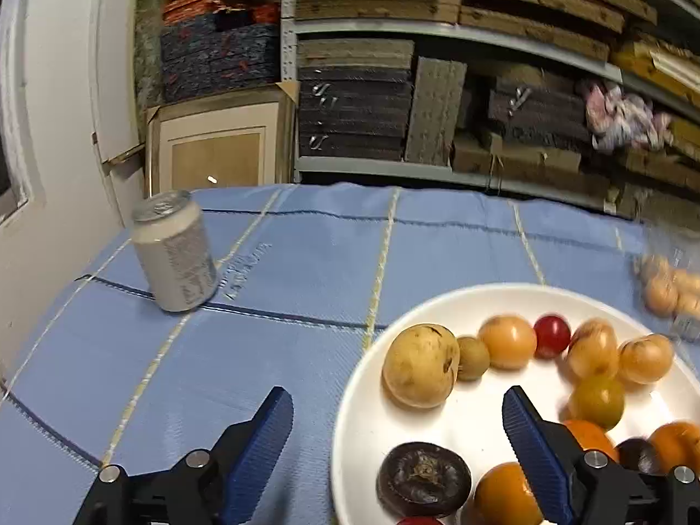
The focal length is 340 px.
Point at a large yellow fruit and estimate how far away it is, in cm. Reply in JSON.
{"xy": [420, 365], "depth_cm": 17.4}
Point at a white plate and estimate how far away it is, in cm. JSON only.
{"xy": [364, 422], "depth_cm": 16.2}
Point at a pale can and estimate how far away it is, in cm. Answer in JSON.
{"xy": [175, 252], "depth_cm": 21.3}
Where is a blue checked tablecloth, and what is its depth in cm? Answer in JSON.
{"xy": [266, 269], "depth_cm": 29.9}
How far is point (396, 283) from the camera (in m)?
0.295
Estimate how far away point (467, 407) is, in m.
0.198
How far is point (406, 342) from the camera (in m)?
0.182
